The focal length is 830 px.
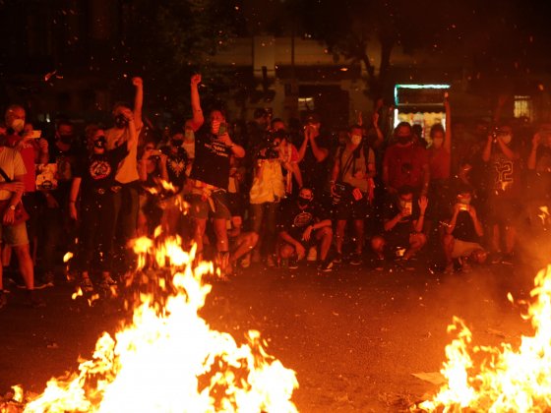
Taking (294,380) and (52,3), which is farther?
(52,3)

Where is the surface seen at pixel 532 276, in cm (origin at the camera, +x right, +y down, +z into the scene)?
(316, 86, 1018)

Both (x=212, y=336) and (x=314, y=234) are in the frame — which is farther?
(x=314, y=234)

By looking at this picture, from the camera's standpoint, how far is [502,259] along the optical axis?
11.3 metres

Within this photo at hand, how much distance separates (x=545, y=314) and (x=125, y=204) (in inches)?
196

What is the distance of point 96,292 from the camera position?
29.6 ft

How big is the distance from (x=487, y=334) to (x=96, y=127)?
517 cm

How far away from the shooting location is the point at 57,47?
30.7 m

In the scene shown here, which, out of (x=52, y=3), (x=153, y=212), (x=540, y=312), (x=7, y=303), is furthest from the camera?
(x=52, y=3)

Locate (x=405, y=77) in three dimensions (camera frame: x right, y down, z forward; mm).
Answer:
(4976, -4939, 31597)

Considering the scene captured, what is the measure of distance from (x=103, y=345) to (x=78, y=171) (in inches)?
154

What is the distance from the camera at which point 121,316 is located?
8040mm

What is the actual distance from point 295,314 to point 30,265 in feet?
8.76

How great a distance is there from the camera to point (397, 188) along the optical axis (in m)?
11.4

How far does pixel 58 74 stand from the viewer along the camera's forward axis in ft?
104

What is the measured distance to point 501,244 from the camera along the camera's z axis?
11621 millimetres

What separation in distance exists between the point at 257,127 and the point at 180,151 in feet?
7.34

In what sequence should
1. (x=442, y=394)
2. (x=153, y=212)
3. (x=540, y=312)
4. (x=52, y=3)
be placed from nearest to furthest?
(x=442, y=394)
(x=540, y=312)
(x=153, y=212)
(x=52, y=3)

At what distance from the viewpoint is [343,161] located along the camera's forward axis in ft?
37.2

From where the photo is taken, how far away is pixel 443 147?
39.1ft

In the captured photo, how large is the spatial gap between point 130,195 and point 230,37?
20877 millimetres

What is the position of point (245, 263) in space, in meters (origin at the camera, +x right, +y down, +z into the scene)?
(-0.39, 0.74, 10.74)
